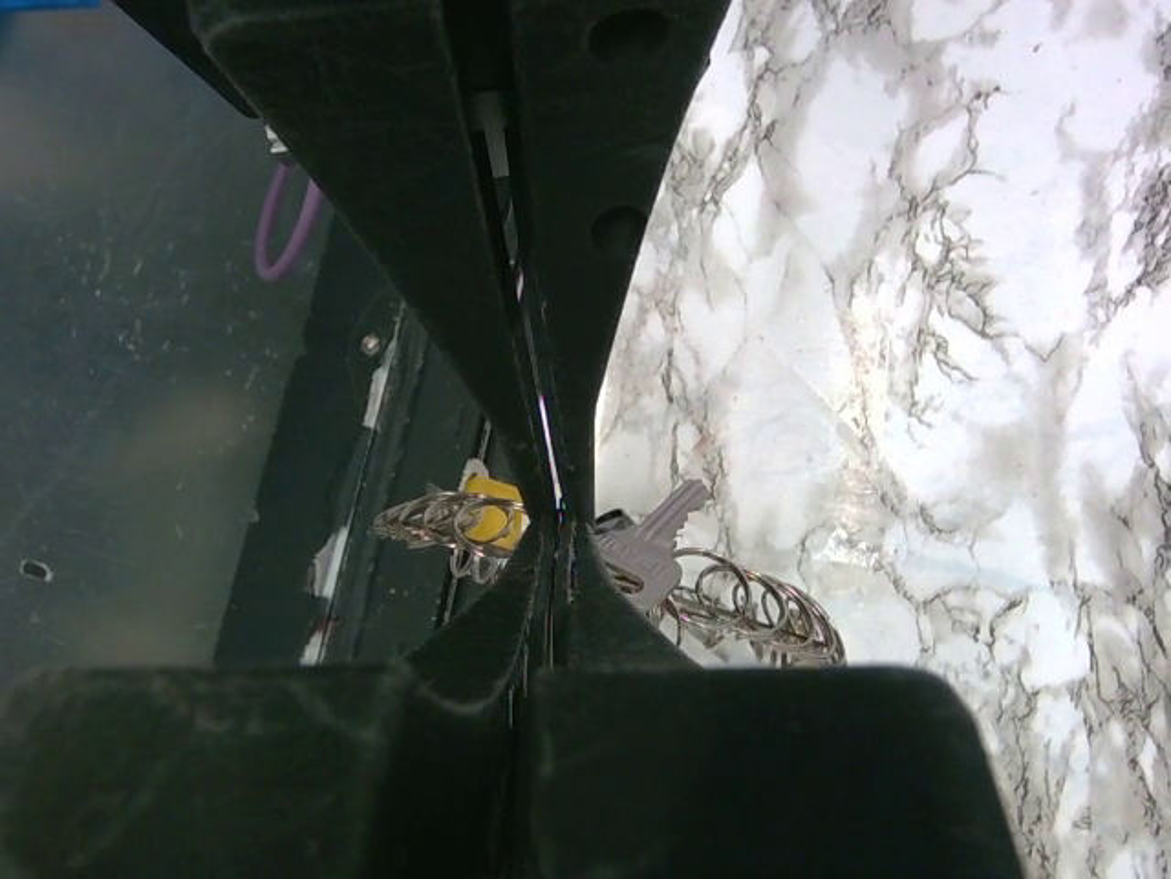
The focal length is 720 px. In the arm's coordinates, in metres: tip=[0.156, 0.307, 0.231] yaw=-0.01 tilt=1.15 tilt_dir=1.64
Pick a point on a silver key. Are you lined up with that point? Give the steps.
Silver key: pixel (635, 550)
Going straight down, the gripper lands at: (653, 601)
Gap right in the picture ≈ 0.014 m (as if seen from straight overhead; perspective puts the point's pixel left of the landing spot)
Gap up in the picture ≈ 0.000 m
Picture right, in the arm's axes = (cos(yaw), sin(yaw)) = (cos(-0.01), sin(-0.01)) = (1.000, -0.010)
Picture up, in the arm's axes = (-sin(yaw), cos(yaw)) = (0.010, 1.000)
Move = gap right · picture right + gap up · picture up = 0.014 · (1.000, -0.010) + 0.000 · (0.010, 1.000) = (0.014, 0.000) m
New position = tip + move = (0.156, 0.307) + (0.014, 0.000) = (0.170, 0.307) m
Distance to move = √(0.014² + 0.000²) = 0.014 m
Lined up (within 0.02 m)? 0.014 < 0.02, so yes
